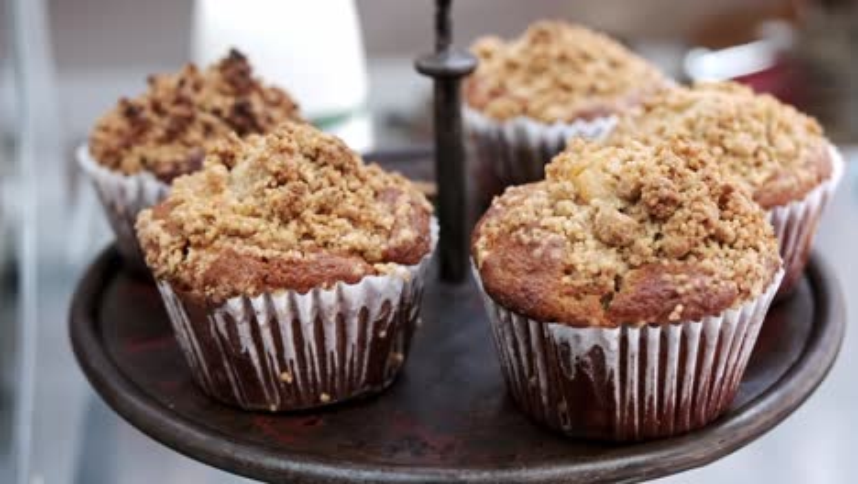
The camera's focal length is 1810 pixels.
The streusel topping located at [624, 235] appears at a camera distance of 43.2 centimetres.
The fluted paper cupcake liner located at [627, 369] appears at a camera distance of 43.8 centimetres.
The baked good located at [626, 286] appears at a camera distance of 42.8 centimetres.
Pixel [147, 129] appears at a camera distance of 53.5 centimetres.
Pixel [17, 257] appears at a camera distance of 58.3 centimetres.
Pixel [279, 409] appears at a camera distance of 46.8 centimetres.
